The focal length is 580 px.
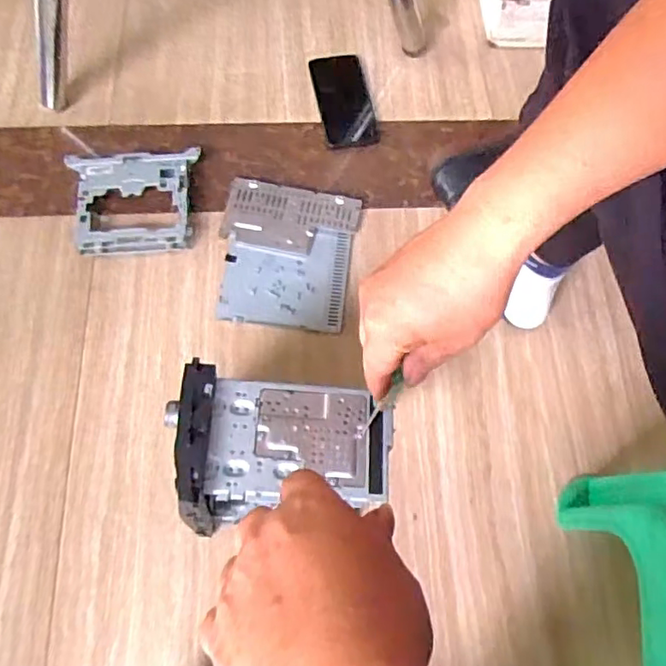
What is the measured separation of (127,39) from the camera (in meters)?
0.901

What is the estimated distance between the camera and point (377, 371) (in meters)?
0.365

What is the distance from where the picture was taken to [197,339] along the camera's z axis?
0.717 m

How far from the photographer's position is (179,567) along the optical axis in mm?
629

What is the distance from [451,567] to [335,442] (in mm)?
242

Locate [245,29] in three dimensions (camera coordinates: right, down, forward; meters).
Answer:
(-0.133, -0.461, 0.888)

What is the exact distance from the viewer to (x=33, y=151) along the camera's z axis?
0.817 metres

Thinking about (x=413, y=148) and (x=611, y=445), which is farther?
(x=413, y=148)

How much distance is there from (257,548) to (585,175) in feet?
0.781

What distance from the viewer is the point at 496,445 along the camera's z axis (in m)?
0.684

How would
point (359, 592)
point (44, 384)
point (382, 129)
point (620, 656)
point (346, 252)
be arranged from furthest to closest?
point (382, 129) > point (346, 252) > point (44, 384) > point (620, 656) > point (359, 592)

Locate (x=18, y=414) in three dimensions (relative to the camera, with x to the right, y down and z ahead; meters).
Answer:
(-0.362, 0.094, 0.672)

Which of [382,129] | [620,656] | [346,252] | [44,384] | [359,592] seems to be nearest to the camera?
[359,592]

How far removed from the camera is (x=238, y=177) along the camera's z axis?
802 millimetres

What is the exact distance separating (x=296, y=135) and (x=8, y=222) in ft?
1.340

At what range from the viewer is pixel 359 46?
88.9cm

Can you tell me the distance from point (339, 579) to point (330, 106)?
792mm

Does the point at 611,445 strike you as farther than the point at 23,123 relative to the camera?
No

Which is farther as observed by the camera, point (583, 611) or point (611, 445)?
point (611, 445)

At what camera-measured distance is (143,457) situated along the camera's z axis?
0.669 m

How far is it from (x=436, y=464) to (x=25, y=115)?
2.415ft

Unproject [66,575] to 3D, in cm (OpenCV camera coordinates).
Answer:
(-28.2, 25.7, 61.8)

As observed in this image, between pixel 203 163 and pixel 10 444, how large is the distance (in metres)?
0.433
